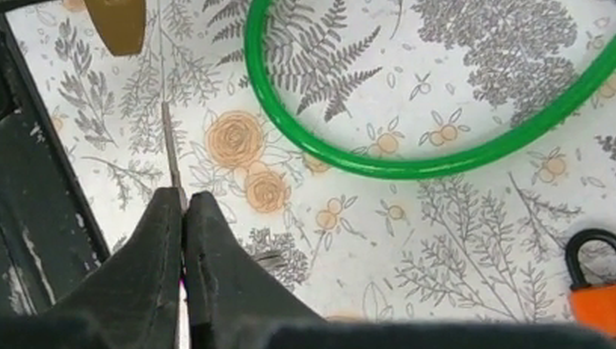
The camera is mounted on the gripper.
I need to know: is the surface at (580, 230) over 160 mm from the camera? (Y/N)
Y.
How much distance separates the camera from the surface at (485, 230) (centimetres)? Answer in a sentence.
Seen from the camera, the surface at (485, 230) lies at a depth of 40.9 cm.
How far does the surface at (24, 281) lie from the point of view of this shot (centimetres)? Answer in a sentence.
The surface at (24, 281) has a depth from the camera of 44.6 cm.
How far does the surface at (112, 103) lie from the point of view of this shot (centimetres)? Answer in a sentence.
The surface at (112, 103) sits 45.7 cm from the camera.
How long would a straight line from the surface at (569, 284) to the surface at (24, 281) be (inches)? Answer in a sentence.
The distance of the surface at (569, 284) from the surface at (24, 281) is about 13.7 in.
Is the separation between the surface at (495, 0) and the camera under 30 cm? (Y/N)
N.
